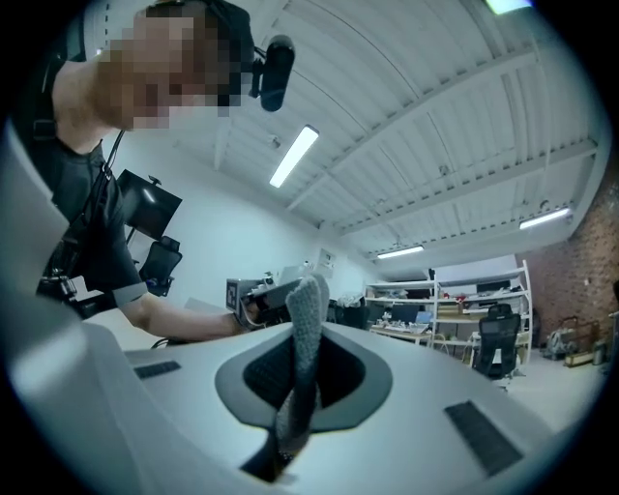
- If you measured from the camera, would point (194, 208) or point (389, 234) be closer?
= point (194, 208)
- Estimate how far from the lens point (289, 236) is. [cm] Just the number.
= 311
- please estimate depth for point (310, 207)
[cm] Just the number.
= 328
- In this picture, how far from the camera is point (189, 142), in cm? Just the number.
= 188
- Tell me the distance from the camera to point (431, 197). [cm] Just the number.
= 211
- Please report the distance between the lens and point (290, 216). [cm] Just the number.
= 323
- Estimate the distance that separates point (189, 142) and point (194, 208). [cm] Just the number.
= 128
- Find the distance between point (290, 216) and point (431, 197). [cm] Just the number.
= 286
